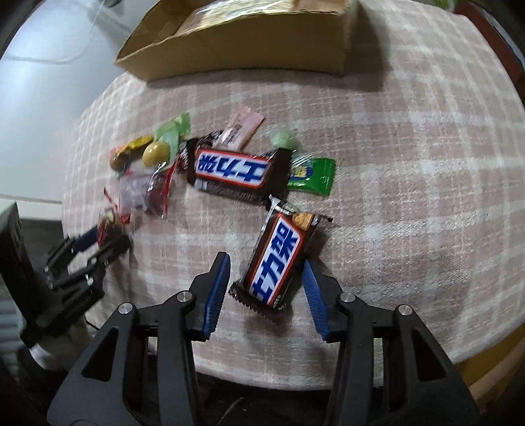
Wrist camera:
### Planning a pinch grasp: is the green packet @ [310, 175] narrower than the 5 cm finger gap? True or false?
true

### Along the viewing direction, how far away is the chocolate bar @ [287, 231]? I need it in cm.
About 10.7 cm from the camera.

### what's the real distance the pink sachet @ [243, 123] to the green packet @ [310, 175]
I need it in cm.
approx 6.6 cm

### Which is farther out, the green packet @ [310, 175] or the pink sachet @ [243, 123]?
It's the pink sachet.

